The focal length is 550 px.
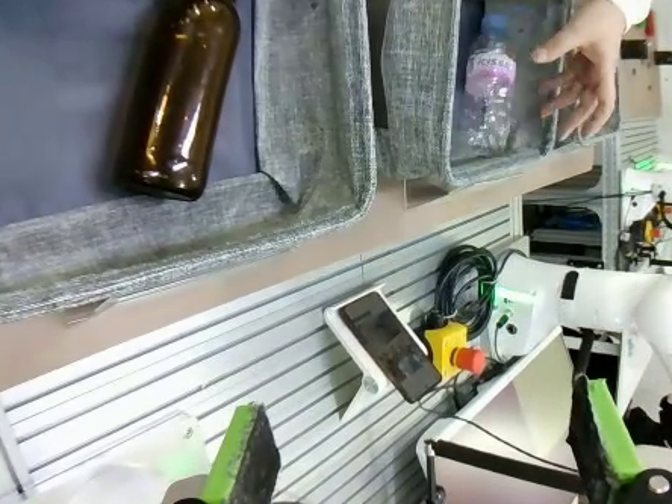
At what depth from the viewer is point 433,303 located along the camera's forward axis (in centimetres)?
85.6

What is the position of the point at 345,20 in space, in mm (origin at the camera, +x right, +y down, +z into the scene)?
(4, -160, 358)

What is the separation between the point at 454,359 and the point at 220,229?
53.6 cm

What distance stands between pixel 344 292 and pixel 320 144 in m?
0.329

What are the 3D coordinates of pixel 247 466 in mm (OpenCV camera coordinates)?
(-20, 47, 114)

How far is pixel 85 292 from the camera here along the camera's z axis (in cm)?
22.4

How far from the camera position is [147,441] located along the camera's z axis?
48.8 centimetres

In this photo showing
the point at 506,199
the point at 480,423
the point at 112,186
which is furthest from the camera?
the point at 480,423

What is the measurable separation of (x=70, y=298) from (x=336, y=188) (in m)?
0.217

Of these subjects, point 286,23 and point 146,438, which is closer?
point 286,23

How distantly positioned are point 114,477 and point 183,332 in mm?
157

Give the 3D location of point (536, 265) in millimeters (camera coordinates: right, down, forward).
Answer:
(369, 25, 968)

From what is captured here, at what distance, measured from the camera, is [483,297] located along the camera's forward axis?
0.934m

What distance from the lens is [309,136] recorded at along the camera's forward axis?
40.1 centimetres

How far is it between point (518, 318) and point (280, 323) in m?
0.514

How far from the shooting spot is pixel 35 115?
26.7 centimetres

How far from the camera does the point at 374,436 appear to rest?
762mm

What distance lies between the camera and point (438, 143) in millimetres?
416

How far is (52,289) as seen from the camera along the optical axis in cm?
21.8

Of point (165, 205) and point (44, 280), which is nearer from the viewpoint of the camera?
point (44, 280)

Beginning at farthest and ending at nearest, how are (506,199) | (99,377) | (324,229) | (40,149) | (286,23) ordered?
(506,199)
(99,377)
(286,23)
(324,229)
(40,149)

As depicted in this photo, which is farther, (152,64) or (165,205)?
(165,205)

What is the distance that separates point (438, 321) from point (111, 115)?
642mm
